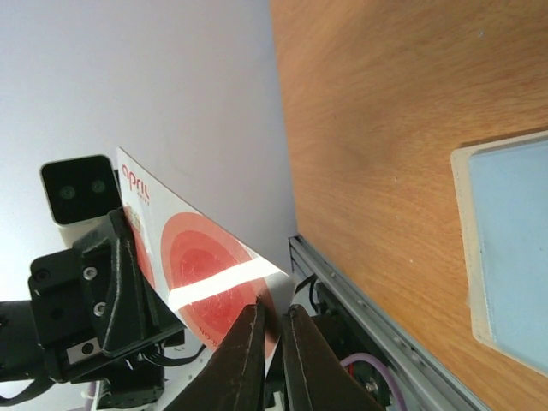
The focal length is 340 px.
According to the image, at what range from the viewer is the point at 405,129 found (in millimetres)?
229

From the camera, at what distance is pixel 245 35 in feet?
2.078

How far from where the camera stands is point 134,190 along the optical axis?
0.415ft

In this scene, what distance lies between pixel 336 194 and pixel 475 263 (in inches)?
8.47

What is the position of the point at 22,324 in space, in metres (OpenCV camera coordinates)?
(-0.175, 0.085, 0.235)

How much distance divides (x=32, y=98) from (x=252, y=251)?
0.683 m

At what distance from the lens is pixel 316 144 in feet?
1.423

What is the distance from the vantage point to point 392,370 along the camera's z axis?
0.304 metres

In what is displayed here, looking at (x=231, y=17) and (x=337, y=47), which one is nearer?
(x=337, y=47)

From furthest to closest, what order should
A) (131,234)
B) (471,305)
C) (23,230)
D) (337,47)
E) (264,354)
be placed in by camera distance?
(23,230)
(337,47)
(471,305)
(131,234)
(264,354)

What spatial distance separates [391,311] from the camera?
0.962 feet

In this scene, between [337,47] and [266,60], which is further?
[266,60]

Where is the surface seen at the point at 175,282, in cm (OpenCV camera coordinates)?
(-3.6, 2.9, 12.4)

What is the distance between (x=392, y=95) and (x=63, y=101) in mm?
596

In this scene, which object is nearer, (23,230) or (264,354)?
(264,354)

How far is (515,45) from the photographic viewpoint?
139mm

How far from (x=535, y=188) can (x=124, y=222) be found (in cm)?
16.6

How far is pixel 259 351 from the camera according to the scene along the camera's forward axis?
0.231ft

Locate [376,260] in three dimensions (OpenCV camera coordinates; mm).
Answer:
(96, 53, 308)

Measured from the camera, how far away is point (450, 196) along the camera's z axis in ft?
0.636

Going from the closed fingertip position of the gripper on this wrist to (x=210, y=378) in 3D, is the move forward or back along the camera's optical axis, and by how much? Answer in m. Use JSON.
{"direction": "back", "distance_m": 0.038}

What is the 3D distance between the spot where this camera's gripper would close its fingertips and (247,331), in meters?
0.022

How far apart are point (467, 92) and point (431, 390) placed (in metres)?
0.218

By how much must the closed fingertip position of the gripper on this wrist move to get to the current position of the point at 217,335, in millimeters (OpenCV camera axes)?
(-19, 11, 18)

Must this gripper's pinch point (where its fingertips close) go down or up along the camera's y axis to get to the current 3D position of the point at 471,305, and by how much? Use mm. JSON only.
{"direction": "down", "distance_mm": 23}

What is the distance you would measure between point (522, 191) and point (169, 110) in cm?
60.2

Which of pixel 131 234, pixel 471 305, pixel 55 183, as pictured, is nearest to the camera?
pixel 131 234
